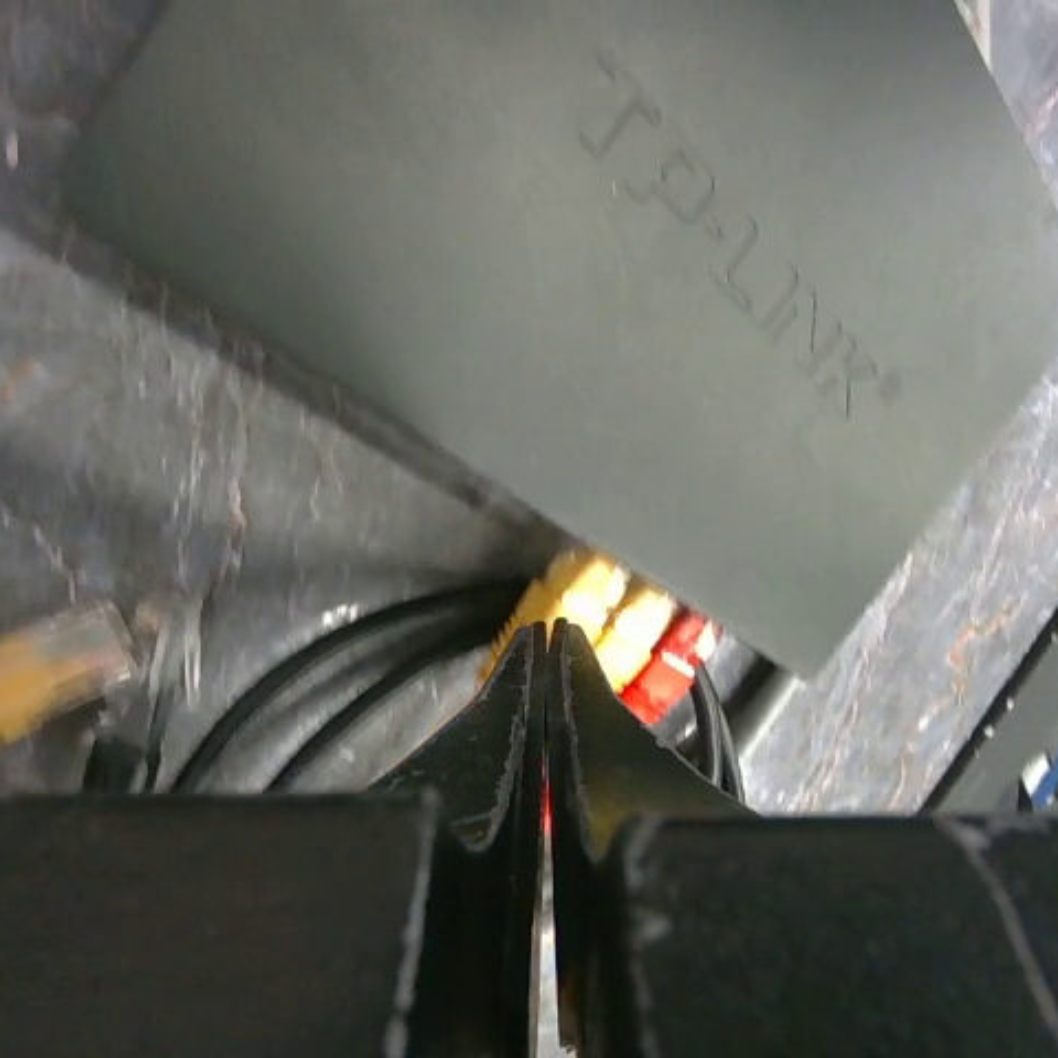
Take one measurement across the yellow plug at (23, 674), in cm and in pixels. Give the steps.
Actual size ~ 1.4 cm
Opposite edges: (11, 633), (39, 724)
Size in the image = sqrt((39 - 11)**2 + (724 - 633)**2) = 95 px
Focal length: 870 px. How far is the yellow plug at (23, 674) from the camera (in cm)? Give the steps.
Depth = focal length * actual size / size in the image = 870 * 1.4 / 95 = 12.8 cm
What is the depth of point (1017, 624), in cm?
27.8
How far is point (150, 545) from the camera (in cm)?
13.2
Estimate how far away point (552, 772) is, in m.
0.086
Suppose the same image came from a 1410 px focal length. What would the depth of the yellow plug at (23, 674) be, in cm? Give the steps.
Depth = focal length * actual size / size in the image = 1410 * 1.4 / 95 = 20.8 cm
